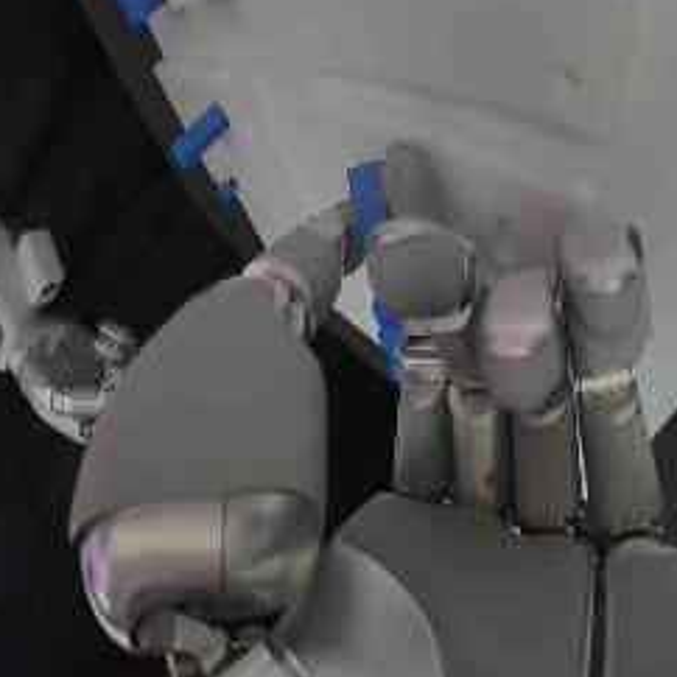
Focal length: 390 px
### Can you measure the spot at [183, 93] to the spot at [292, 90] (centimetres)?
Around 14.3cm.

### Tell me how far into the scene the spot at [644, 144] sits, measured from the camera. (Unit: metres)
Around 0.066m.

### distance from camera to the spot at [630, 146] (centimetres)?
Around 6.9cm.

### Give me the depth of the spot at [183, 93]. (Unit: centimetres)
Around 25.5cm.

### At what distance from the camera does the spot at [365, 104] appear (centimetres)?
Around 13.0cm.

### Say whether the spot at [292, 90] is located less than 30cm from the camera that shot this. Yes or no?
Yes.

